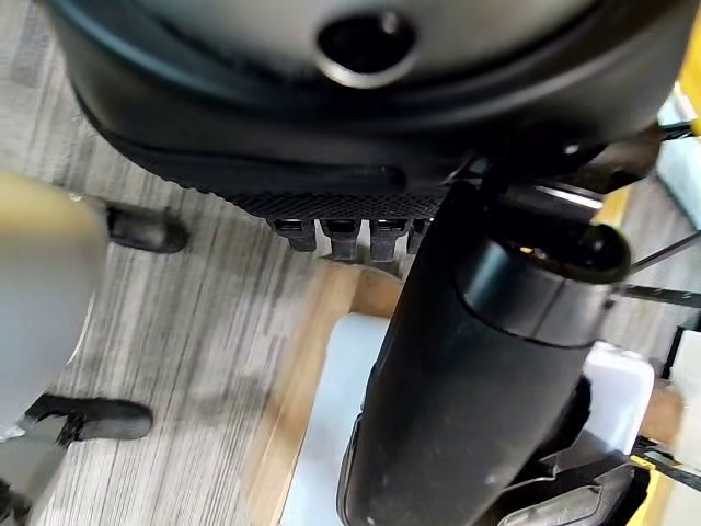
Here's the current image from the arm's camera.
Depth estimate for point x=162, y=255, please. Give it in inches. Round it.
21

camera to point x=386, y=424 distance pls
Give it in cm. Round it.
8

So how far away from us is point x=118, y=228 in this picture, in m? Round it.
0.49

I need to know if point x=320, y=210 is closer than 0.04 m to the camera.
No.

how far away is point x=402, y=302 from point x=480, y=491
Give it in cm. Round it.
5

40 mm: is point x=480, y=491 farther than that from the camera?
Yes.

